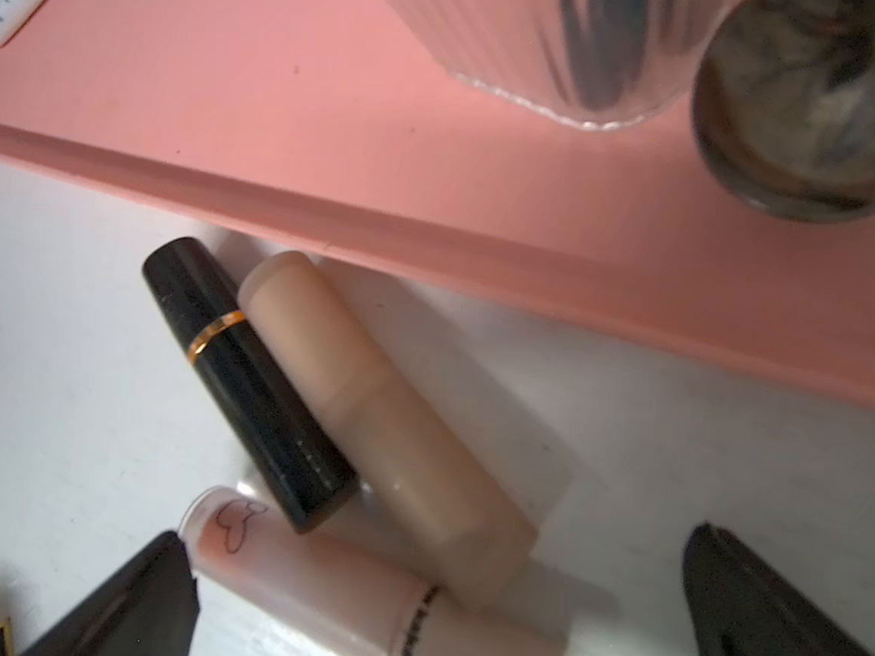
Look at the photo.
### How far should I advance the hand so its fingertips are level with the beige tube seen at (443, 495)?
0.4 in in the pointing direction.

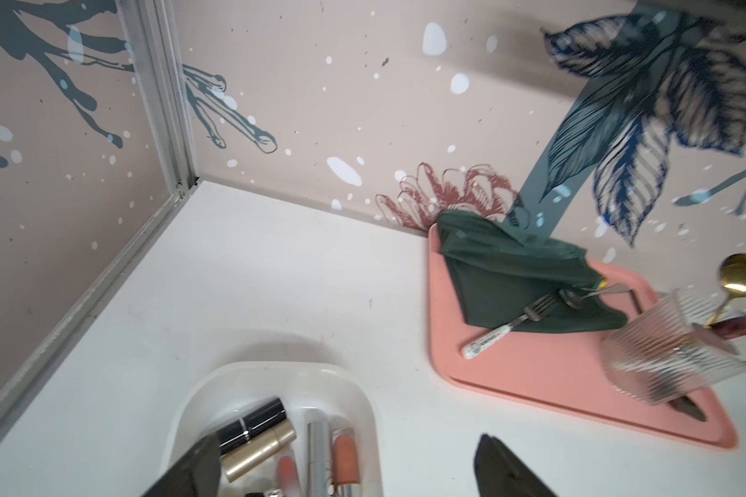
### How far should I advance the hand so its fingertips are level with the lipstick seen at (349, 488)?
3.9 in in the pointing direction.

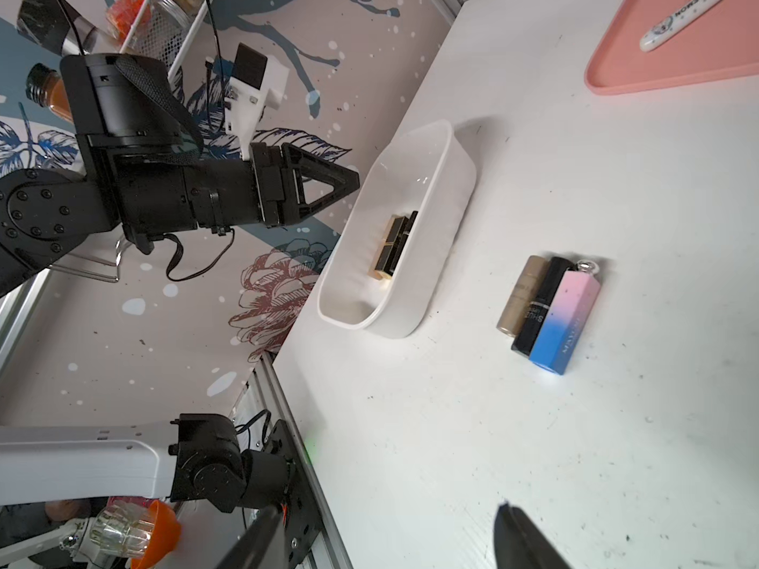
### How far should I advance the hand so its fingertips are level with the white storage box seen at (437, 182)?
12.9 in in the pointing direction.

